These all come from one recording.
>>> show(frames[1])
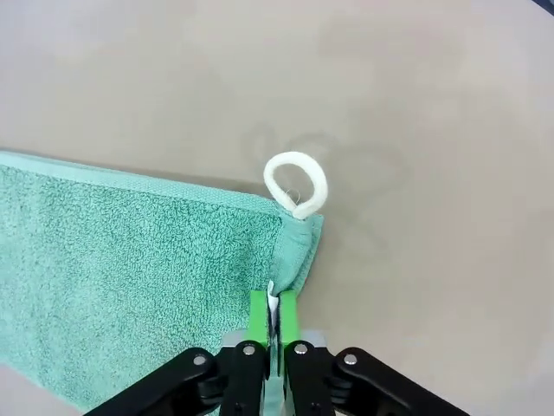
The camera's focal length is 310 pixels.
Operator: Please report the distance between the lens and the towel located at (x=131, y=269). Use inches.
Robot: Around 6.3 inches
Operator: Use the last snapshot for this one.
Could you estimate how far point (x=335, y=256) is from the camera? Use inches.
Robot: Around 6.1 inches
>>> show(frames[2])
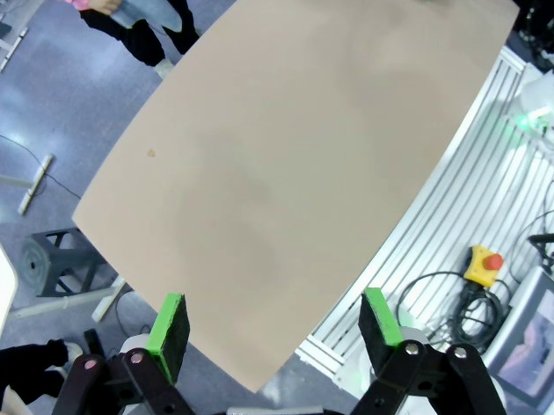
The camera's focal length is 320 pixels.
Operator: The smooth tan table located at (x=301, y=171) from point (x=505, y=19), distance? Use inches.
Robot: Around 27.6 inches
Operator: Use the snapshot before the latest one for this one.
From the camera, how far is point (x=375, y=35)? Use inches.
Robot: Around 5.5 inches
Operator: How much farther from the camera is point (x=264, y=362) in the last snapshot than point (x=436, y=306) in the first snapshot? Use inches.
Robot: 17.0 inches
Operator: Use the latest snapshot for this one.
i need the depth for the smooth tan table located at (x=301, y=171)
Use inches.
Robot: Around 24.1 inches
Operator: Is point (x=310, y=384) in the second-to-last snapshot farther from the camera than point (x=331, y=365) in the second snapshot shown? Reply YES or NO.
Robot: NO
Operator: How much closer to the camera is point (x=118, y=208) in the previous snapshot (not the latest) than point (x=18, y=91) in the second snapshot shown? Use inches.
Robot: 68.8 inches
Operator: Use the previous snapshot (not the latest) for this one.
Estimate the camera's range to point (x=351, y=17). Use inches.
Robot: Around 5.5 inches
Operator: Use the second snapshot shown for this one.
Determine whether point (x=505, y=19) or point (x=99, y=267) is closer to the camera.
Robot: Point (x=505, y=19)
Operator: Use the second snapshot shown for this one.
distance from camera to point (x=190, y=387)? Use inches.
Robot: Around 58.3 inches
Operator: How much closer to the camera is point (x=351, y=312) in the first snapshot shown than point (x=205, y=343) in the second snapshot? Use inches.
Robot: 17.7 inches
